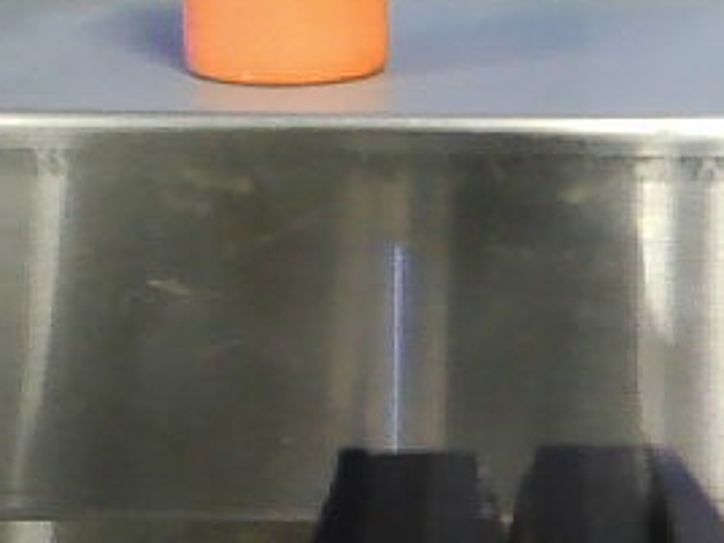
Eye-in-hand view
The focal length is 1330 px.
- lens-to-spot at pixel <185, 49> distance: 13.2 in.
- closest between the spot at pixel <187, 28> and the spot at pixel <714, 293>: The spot at pixel <714, 293>.
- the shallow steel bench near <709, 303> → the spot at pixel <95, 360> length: 3.6 in.
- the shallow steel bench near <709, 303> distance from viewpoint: 7.4 in.
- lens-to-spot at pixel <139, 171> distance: 7.6 in.
